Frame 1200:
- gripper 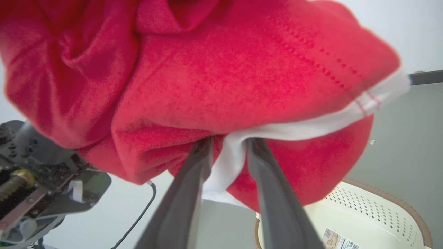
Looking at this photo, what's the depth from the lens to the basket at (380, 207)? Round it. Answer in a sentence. The basket at (380, 207) is at a depth of 32 cm.
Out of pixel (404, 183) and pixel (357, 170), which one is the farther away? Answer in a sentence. Between pixel (404, 183) and pixel (357, 170), the object deeper in the scene is pixel (357, 170).
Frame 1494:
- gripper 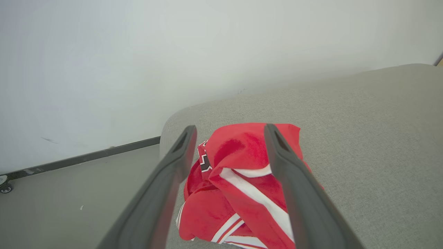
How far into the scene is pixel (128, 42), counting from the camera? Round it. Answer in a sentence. Relative to the camera, pixel (128, 42) sits at a depth of 49 cm.
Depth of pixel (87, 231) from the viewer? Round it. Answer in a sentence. The image puts pixel (87, 231) at a depth of 53 cm.
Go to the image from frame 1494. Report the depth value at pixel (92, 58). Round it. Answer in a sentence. Pixel (92, 58) has a depth from the camera of 50 cm.
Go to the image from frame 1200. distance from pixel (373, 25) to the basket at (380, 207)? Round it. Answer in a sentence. From pixel (373, 25) to the basket at (380, 207) it is 46 cm.
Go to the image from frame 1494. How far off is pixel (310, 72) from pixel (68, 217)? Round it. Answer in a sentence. The distance from pixel (68, 217) to pixel (310, 72) is 102 cm.
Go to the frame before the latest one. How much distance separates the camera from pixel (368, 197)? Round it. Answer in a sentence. From the lens, pixel (368, 197) is about 32 cm away.
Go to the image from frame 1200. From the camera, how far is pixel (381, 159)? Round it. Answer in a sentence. From the look of it, pixel (381, 159) is 48 cm from the camera.
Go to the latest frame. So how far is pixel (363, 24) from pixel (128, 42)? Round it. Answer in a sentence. The actual distance between pixel (363, 24) and pixel (128, 42) is close to 75 cm.
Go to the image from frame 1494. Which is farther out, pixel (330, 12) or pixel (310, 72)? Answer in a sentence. Between pixel (330, 12) and pixel (310, 72), the one lying at greater depth is pixel (310, 72).
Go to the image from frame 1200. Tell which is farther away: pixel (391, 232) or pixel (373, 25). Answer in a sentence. Of the pair pixel (391, 232) and pixel (373, 25), the one farther out is pixel (373, 25).
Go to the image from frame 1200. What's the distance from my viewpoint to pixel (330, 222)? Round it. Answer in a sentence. Looking through the camera, pixel (330, 222) is about 45 cm away.
